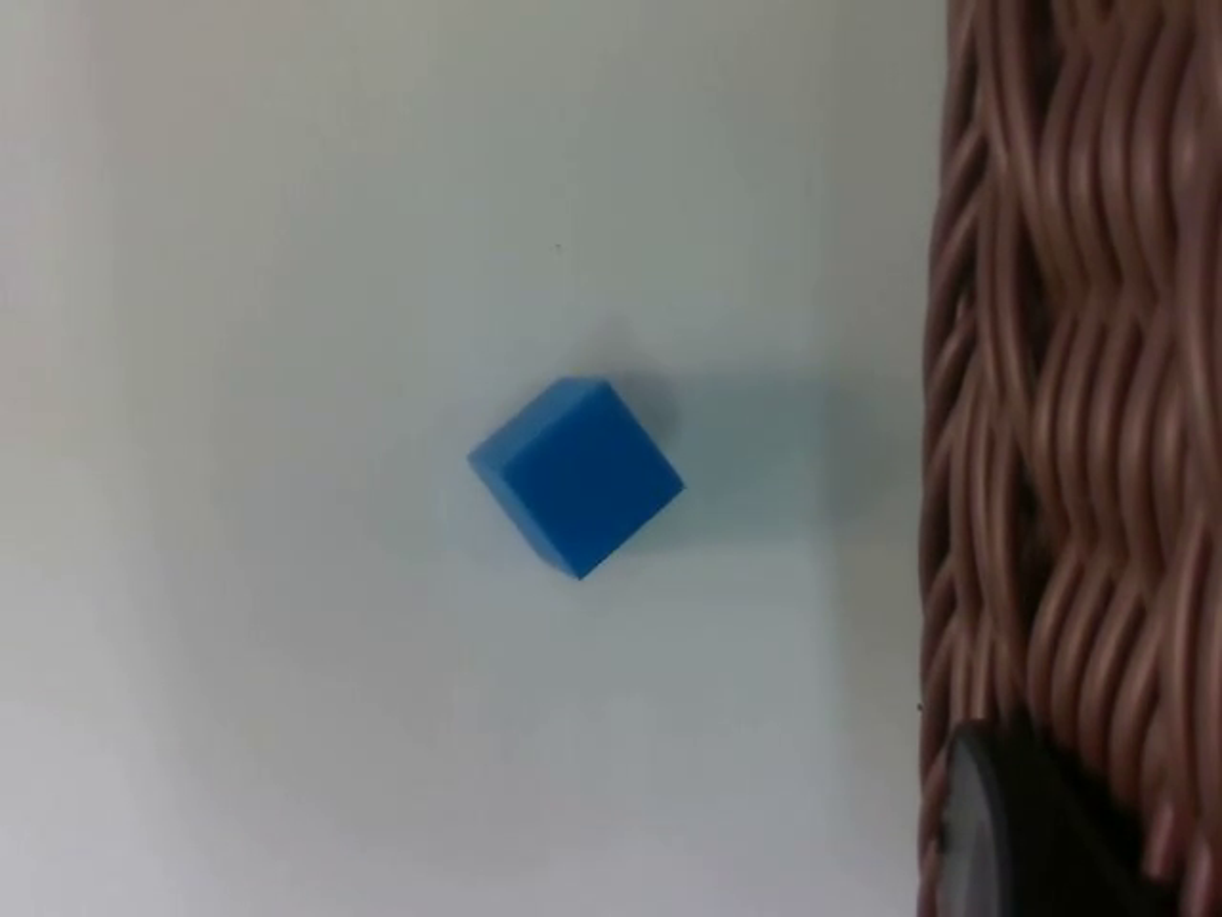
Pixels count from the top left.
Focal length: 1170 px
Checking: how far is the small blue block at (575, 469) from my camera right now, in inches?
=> Depth: 9.6 in.
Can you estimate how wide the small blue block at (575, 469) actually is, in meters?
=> About 0.034 m, judging by the image.
